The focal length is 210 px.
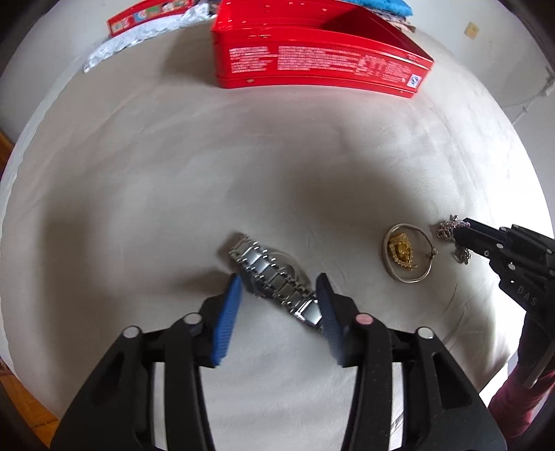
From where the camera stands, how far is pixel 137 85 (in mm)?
183

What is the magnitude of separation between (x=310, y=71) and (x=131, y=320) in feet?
0.873

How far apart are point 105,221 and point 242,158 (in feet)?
0.410

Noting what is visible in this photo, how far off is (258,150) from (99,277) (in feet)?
0.531

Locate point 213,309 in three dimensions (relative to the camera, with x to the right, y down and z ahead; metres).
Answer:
(-0.028, 0.036, 0.086)

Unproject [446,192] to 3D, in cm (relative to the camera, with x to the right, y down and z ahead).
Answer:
(16.5, -3.5, 16.0)

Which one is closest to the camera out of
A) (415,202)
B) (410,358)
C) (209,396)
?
(410,358)

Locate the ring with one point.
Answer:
(385,258)

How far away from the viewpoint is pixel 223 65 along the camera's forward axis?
0.152 metres

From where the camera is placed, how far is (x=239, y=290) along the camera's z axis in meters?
0.117

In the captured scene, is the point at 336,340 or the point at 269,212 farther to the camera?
the point at 269,212

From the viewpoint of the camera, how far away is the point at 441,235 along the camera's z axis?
14.5 cm

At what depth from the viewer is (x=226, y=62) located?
0.149m

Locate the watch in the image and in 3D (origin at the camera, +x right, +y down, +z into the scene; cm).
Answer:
(274, 278), at (-0.3, 2.9, 12.3)

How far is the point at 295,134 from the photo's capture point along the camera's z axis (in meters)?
0.163

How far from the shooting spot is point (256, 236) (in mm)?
136

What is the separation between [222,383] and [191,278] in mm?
73

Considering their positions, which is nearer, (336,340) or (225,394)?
(336,340)

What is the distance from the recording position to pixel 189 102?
17.1 centimetres

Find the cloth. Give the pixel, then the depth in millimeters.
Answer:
[243,167], 151 millimeters
